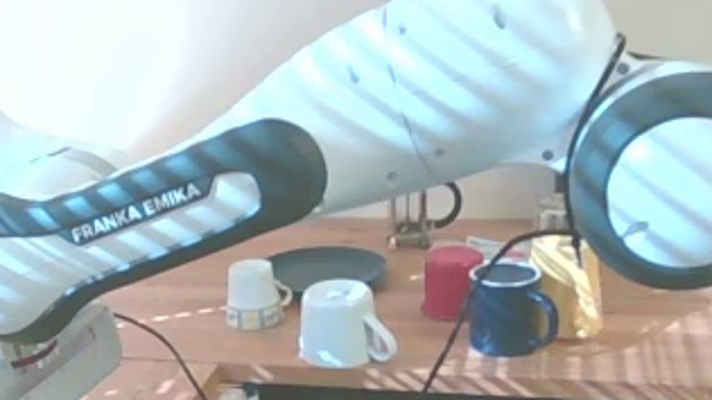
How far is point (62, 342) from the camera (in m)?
0.743
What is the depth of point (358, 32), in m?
0.498
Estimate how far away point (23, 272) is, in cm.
52.8
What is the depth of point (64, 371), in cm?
74.5
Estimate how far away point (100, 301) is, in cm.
76.3
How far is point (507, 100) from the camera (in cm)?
47.2
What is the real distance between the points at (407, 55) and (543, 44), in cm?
7.0
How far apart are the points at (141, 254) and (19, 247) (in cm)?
7.3
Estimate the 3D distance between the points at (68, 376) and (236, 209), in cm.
31.2
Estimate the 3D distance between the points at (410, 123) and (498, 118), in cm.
4.7
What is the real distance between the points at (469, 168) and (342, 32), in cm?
10.6
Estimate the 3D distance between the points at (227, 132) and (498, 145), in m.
0.151
